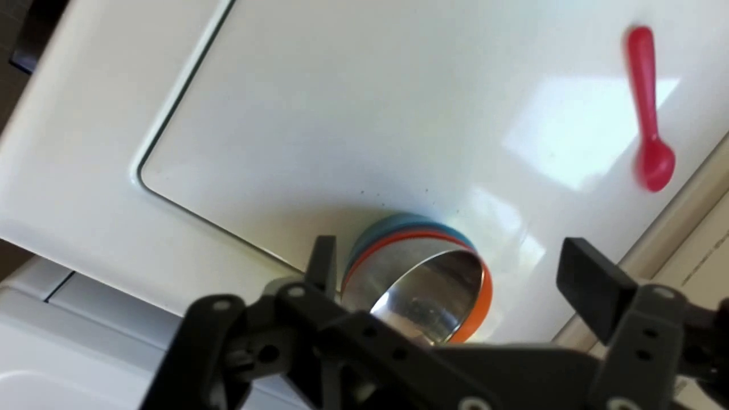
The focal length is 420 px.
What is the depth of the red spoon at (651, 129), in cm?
38.8
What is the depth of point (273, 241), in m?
0.36
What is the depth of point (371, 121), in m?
0.34
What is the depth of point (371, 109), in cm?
33.2
